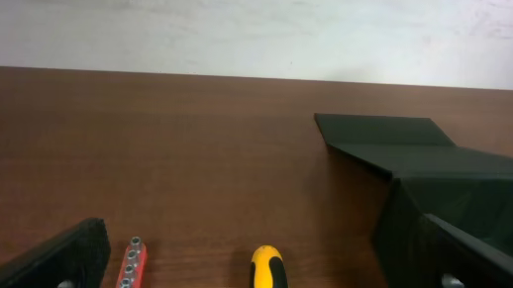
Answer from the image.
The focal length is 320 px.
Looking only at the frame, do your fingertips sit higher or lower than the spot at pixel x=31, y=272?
higher
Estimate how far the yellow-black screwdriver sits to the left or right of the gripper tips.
right by 0.2 inches
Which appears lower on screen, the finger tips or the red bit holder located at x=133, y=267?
the red bit holder located at x=133, y=267
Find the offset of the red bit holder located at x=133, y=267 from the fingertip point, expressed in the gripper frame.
left by 4.0 inches, then down by 5.6 inches, then forward by 4.0 inches
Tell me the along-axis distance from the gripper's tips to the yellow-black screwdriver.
3.5 inches
